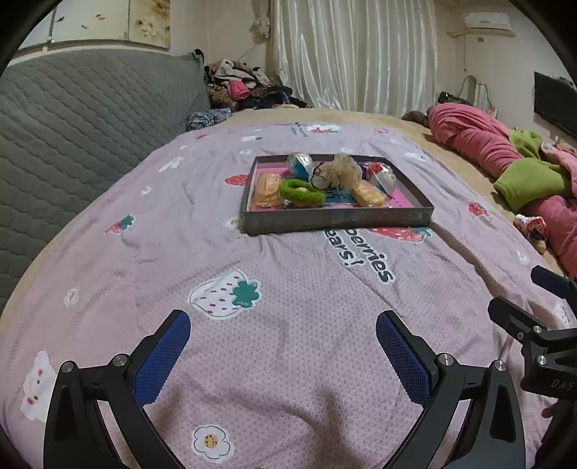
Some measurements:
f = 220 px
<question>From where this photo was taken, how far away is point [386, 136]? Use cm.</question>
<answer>I'd say 71.8 cm.</answer>
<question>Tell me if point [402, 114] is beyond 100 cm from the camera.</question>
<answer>yes</answer>
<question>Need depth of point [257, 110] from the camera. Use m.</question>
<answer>It's 1.434 m away.</answer>
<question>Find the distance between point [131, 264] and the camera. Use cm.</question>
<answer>It's about 24.8 cm away.</answer>
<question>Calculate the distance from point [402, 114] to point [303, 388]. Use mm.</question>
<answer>My estimate is 3213 mm.</answer>
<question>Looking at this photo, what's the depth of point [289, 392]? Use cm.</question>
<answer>14.2 cm.</answer>
